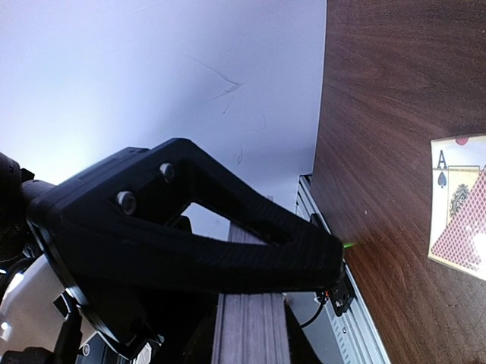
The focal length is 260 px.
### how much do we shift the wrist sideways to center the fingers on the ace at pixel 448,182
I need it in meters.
The side offset from the fingertips to the ace at pixel 448,182 works out to 0.140 meters right.

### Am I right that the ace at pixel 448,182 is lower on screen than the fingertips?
No.

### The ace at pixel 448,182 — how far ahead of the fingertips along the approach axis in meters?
Ignoring sideways offset, the ace at pixel 448,182 is ahead of the fingertips along the approach axis by 0.068 meters.

